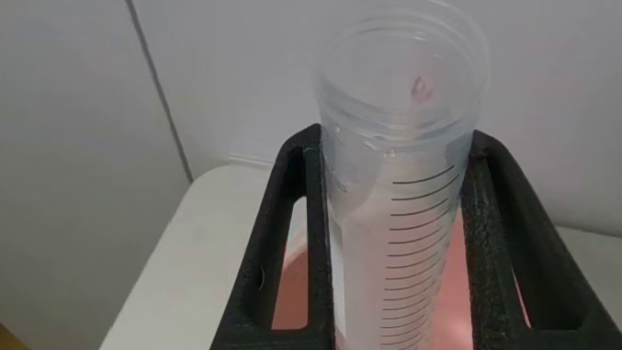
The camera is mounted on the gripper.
What distance is the point at (106, 100) from the camera at? I need it in cm. Answer in a sentence. Seen from the camera, the point at (106, 100) lies at a depth of 39.8 cm.
In this image, which is closer: the point at (581, 141) or the point at (81, 113)? Answer in a sentence. Between the point at (81, 113) and the point at (581, 141), the nearer to the camera turns out to be the point at (581, 141).
Estimate the true distance between the point at (106, 100) and the point at (581, 141). I need it in cm. Answer in a sentence. In the real scene, the point at (106, 100) and the point at (581, 141) are separated by 29.6 cm, point to point.
distance from camera to the point at (15, 227)? I need it in cm. Answer in a sentence. The range from the camera to the point at (15, 227) is 60.5 cm.
Looking at this photo, is the point at (8, 263) or the point at (140, 315) farther from where the picture was taken? Answer in a sentence. Given the point at (8, 263) and the point at (140, 315), the farther one from the lens is the point at (8, 263).
What's the distance to the point at (529, 16) from the camera position? I need it in cm. Answer in a sentence. Seen from the camera, the point at (529, 16) lies at a depth of 26.8 cm.
